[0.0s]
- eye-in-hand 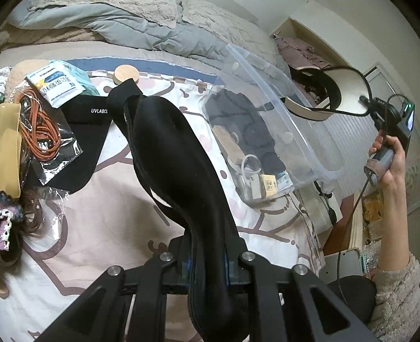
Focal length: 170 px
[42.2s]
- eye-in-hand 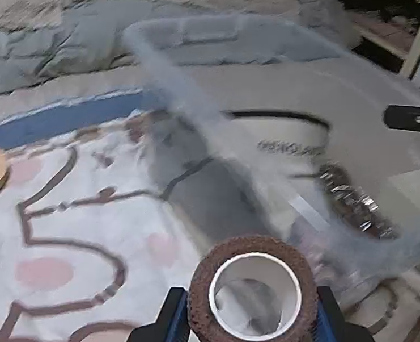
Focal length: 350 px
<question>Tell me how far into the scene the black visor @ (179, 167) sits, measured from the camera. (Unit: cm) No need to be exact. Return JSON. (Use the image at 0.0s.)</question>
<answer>{"estimate_cm": 9}</answer>
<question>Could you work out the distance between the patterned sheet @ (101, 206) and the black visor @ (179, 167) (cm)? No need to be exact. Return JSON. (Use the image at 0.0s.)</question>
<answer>{"estimate_cm": 19}</answer>
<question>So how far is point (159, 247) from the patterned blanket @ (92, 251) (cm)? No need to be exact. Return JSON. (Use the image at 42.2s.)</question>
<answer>{"estimate_cm": 8}</answer>
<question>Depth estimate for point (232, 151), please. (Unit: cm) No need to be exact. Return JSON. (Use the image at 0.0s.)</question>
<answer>{"estimate_cm": 41}</answer>
